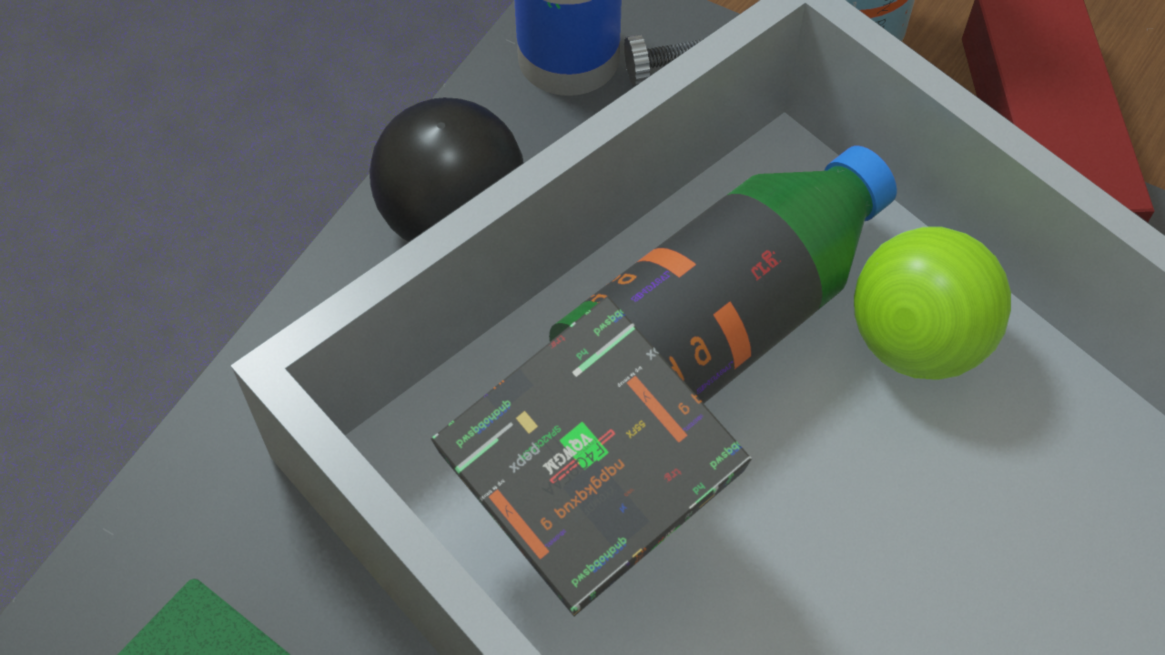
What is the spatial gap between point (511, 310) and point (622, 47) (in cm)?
16.4

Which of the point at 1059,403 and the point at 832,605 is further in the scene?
the point at 1059,403

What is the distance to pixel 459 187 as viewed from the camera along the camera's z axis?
570 mm

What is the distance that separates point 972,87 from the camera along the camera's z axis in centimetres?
67.3

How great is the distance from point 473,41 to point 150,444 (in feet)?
4.512

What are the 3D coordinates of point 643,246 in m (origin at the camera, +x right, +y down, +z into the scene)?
(0.027, -0.036, 0.619)

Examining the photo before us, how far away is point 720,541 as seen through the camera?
54.6 cm

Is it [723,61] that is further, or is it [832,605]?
[723,61]

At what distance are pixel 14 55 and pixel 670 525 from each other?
5.432ft

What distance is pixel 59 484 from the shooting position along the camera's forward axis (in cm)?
153.3

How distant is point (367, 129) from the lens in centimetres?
179.6

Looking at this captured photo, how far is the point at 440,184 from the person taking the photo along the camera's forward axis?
1.866ft

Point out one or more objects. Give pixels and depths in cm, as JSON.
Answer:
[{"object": "ball", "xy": [438, 162], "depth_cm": 56.8}, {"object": "bottle", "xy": [749, 267], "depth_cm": 54.2}]

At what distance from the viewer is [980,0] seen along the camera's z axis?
657mm

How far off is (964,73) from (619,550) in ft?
1.100

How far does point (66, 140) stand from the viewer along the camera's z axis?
1.786 m

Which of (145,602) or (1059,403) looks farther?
(1059,403)

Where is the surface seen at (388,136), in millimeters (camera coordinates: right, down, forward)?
(-81, -80, 582)
